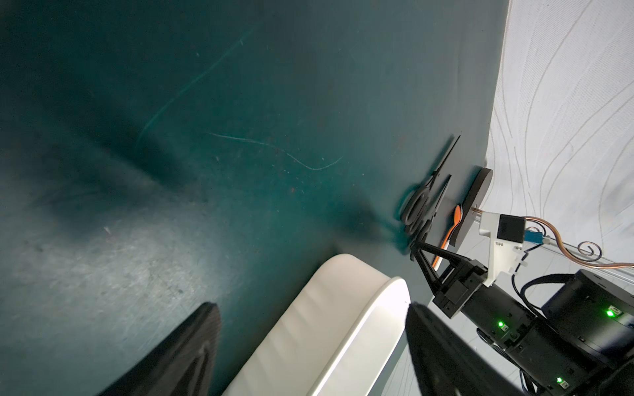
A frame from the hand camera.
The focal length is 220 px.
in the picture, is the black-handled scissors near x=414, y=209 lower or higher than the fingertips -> higher
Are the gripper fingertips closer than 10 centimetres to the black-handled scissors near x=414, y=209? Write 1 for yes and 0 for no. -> 0
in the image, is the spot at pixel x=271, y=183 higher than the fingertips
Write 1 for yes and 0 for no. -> 1
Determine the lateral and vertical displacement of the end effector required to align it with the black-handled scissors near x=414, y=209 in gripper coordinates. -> right 15.0 centimetres, then down 8.3 centimetres
